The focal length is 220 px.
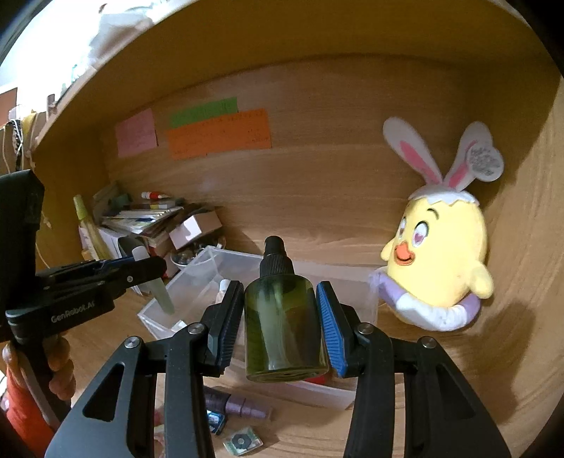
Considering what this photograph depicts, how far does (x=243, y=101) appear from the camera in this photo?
0.950ft

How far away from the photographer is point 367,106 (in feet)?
0.810

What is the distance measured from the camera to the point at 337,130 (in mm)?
277

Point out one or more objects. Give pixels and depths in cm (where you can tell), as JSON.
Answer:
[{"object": "yellow bunny-eared plush", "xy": [440, 246], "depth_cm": 18.0}, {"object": "upright dark green spray bottle", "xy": [283, 327], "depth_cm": 9.1}, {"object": "cluttered wooden desk", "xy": [429, 0]}]

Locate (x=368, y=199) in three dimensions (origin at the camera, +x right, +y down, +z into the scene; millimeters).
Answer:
(141, -54, 314)

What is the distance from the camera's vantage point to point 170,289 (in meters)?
0.260

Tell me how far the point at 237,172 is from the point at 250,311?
293 mm

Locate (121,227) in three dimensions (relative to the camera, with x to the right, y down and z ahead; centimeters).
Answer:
(-27.8, -1.3, 31.7)

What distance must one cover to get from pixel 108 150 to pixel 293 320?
598 mm

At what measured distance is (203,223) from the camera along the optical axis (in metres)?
0.359

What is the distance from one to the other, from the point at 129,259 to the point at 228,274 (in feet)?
0.647

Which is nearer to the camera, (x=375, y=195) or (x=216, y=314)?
(x=216, y=314)

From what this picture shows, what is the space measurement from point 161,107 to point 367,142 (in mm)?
370

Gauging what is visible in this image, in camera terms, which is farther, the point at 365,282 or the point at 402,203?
the point at 402,203

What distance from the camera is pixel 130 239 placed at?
0.312 m

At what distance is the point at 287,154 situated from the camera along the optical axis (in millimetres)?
317

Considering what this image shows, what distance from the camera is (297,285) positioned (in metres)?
0.109

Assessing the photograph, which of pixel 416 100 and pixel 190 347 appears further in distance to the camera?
pixel 416 100
